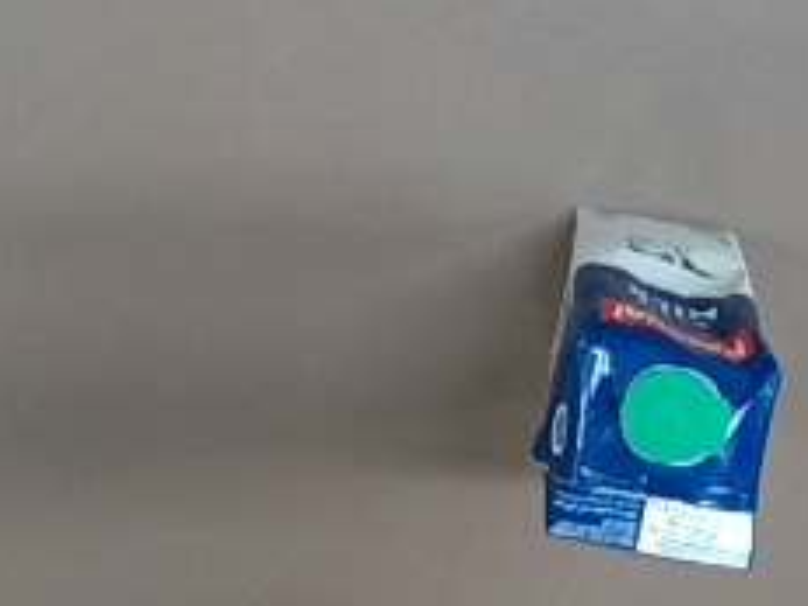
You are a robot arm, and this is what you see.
From the lens, the green cap at pixel x=676, y=418 is about 44.0 cm away.
The physical width of the green cap at pixel x=676, y=418 comes out to 3.6 cm.
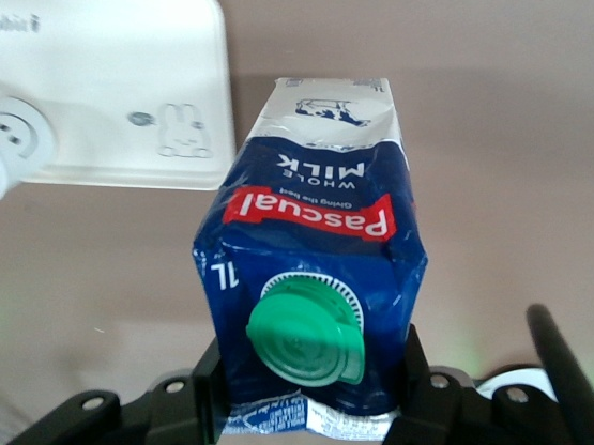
From the lens, the green cap at pixel x=303, y=327 is about 11.4 cm away.
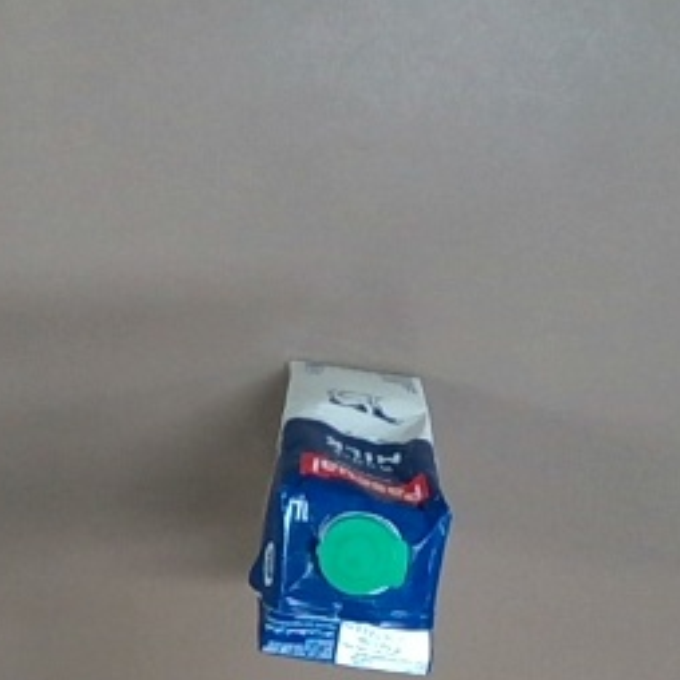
From the lens, the green cap at pixel x=360, y=552 is about 40.3 cm away.
